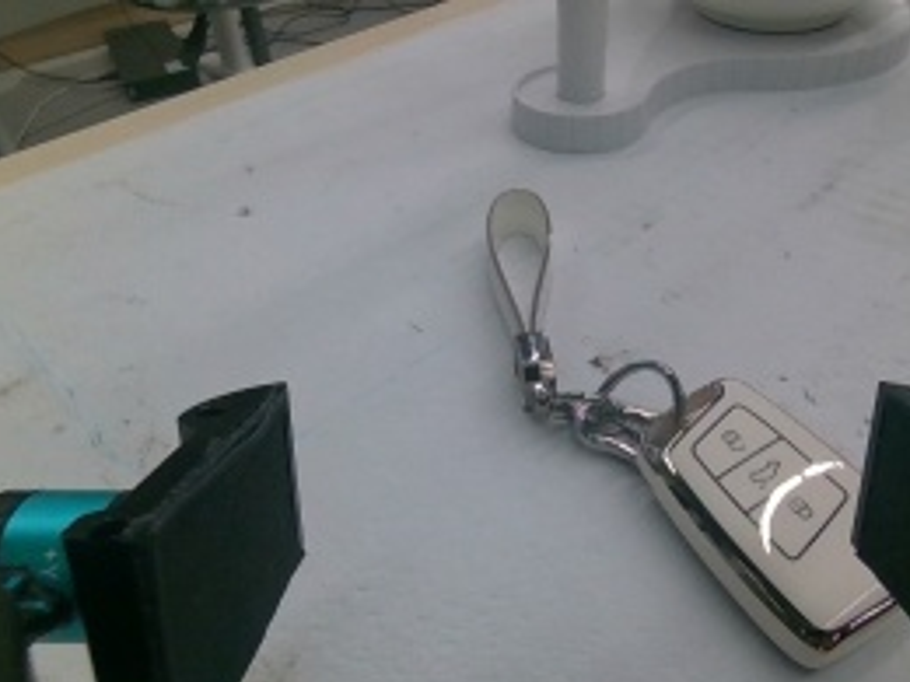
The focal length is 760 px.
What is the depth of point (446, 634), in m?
0.16
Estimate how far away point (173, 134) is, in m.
0.33
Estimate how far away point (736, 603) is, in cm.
16.1
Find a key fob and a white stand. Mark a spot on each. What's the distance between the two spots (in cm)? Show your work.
Key fob: at (754, 487), depth ≈ 16.3 cm
White stand: at (589, 99), depth ≈ 31.1 cm
Gap in the image plane ≈ 14.7 cm
Depth gap = 31.1 − 16.3 = 14.8 cm
Straight-line distance = √(gap in the image plane² + depth gap²) = √(14.7² + 14.8²) = 20.9 cm
